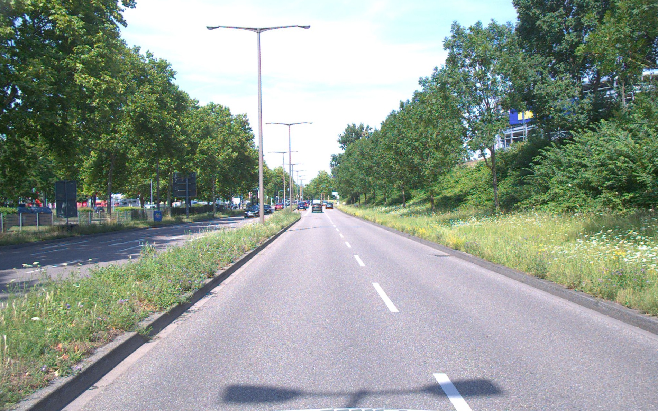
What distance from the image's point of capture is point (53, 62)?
2391 centimetres

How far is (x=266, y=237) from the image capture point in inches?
855

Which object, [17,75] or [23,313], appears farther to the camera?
[17,75]

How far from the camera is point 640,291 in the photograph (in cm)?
765

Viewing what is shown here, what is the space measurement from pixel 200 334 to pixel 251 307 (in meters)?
1.77

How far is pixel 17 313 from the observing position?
6104 mm

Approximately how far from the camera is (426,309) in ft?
26.6

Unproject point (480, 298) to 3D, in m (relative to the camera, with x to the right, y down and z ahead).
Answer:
(2.46, 1.44, 9.09)

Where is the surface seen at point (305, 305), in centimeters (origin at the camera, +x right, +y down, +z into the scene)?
(-35, 143, 841)

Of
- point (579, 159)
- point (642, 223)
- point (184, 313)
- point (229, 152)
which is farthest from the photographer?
point (229, 152)

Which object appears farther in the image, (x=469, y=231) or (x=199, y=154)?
(x=199, y=154)

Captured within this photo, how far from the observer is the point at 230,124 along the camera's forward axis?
7776 cm

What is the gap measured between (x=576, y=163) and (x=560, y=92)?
5022 mm

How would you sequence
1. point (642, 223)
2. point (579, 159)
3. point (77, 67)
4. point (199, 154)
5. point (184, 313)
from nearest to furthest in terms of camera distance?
point (184, 313), point (642, 223), point (77, 67), point (579, 159), point (199, 154)

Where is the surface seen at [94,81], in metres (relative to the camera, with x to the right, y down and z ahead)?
(-9.92, -5.01, 23.70)

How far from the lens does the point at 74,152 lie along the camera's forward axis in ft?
124

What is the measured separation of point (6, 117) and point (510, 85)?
22.5 meters

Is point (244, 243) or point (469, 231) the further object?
point (469, 231)

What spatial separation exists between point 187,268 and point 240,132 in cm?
7113

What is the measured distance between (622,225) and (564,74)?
14.7m

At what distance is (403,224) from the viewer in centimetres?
3073

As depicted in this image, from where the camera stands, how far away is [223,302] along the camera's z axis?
8674 millimetres

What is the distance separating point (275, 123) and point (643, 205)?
48223 mm
